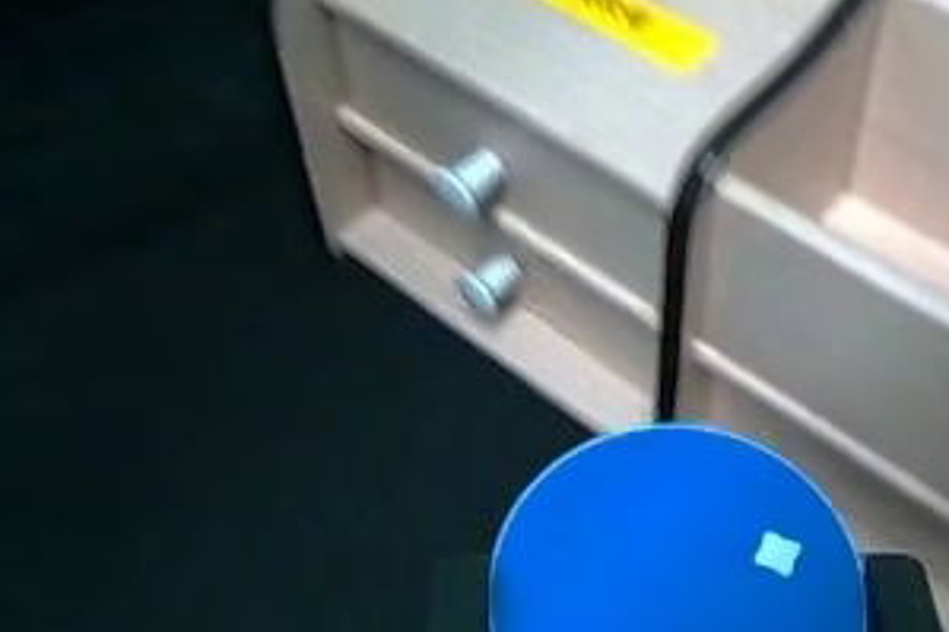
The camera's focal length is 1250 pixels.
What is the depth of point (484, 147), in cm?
27.1
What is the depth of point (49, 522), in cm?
27.6
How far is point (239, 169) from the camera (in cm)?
35.3
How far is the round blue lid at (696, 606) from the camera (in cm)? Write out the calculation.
Real size ≈ 4.6 cm
Edge pixels: (490, 606), (864, 606)
Size in the image = 864 - 490 = 374 px
Depth = focal length · real size / size in the image = 1250 · 4.6 / 374 = 15.4 cm
